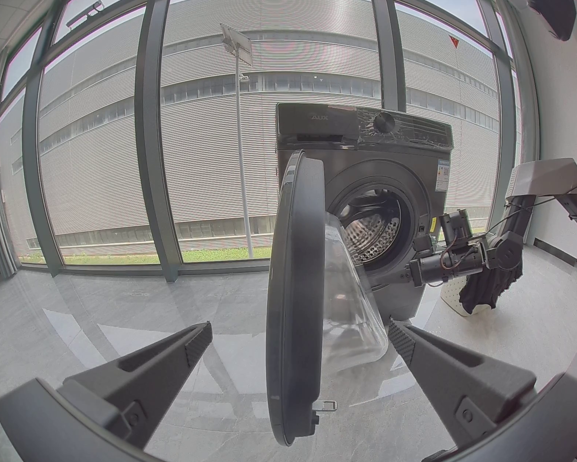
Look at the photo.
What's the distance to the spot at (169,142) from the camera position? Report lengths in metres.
0.995 m

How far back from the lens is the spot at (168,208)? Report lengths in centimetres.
111.2 cm

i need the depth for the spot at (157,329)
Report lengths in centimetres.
75.2 cm

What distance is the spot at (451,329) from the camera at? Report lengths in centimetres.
63.5 cm

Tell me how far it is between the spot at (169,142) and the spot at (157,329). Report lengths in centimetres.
104.2 cm

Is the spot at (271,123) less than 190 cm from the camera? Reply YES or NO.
YES

